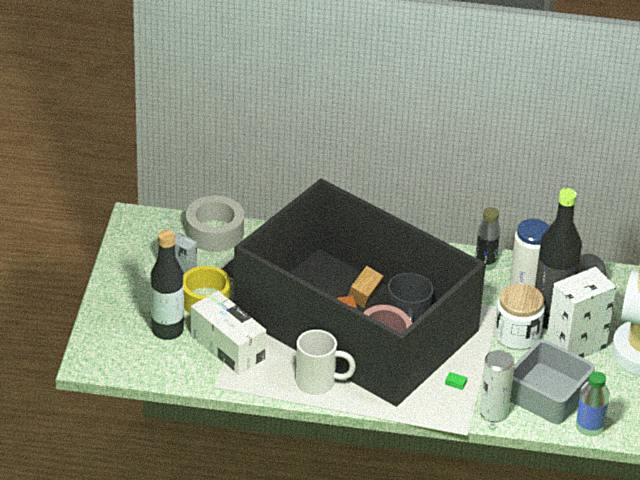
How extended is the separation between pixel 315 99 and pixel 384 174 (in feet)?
0.748

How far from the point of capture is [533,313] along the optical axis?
4141 mm

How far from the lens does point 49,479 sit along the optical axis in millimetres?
5064

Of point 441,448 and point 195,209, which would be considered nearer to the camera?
point 195,209

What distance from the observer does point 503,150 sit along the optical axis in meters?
4.568

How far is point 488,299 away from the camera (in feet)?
14.095

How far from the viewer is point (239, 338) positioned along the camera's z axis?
407.9 cm

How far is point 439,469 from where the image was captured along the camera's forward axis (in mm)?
5128

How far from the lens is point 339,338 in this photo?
160.12 inches

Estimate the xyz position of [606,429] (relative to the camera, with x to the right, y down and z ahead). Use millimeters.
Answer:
(512, 339, 4045)

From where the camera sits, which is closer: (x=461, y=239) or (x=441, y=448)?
(x=461, y=239)

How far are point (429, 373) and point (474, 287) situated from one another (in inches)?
6.96

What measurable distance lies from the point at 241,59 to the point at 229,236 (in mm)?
388

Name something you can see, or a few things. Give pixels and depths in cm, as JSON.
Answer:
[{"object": "block", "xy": [365, 286], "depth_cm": 423.6}]

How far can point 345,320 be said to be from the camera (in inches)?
158.62

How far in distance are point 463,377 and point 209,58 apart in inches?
34.80

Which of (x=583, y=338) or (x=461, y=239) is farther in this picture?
(x=461, y=239)

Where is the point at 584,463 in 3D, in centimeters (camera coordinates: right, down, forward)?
(59.8, 50.5, 511.2)
